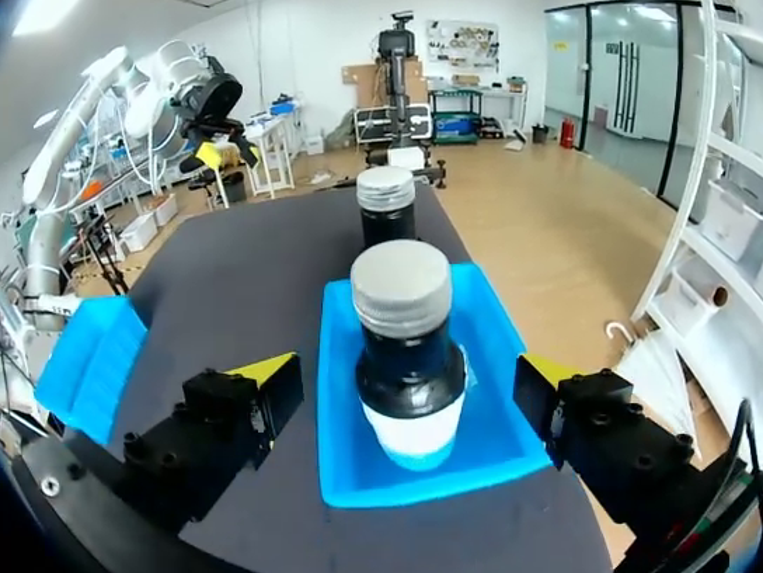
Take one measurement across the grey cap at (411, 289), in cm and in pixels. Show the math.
Physical size ~ 3.8 cm
Edge pixels: (352, 289), (450, 289)
Size in the image = 450 - 352 = 98 px
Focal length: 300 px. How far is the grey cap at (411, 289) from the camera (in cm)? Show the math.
Distance from the camera = focal length * physical size / size in the image = 300 * 3.8 / 98 = 11.6 cm
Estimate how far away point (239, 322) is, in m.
0.35
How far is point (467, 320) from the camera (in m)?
0.34
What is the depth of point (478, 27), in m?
3.32
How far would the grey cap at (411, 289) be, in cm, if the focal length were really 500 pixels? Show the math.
Distance from the camera = focal length * physical size / size in the image = 500 * 3.8 / 98 = 19.4 cm
